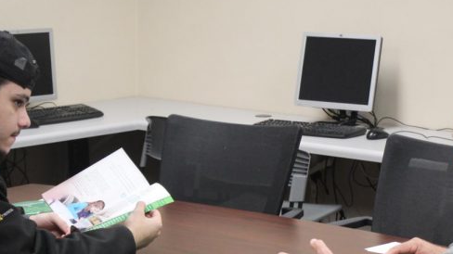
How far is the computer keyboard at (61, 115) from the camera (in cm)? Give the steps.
Edges: (30, 122), (102, 111)
Physical size: about 34.9 cm
Apparent size = sqrt((102 - 30)^2 + (122 - 111)^2) = 73 px
Focal length: about 920 px
Distance from the camera = focal length * physical size / apparent size = 920 * 34.9 / 73 = 439.8 cm
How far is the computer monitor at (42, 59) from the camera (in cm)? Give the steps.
Edges: (32, 31), (38, 103)
Physical size: about 35.8 cm
Apparent size = sqrt((38 - 32)^2 + (103 - 31)^2) = 72 px
Distance from the camera = focal length * physical size / apparent size = 920 * 35.8 / 72 = 457.4 cm
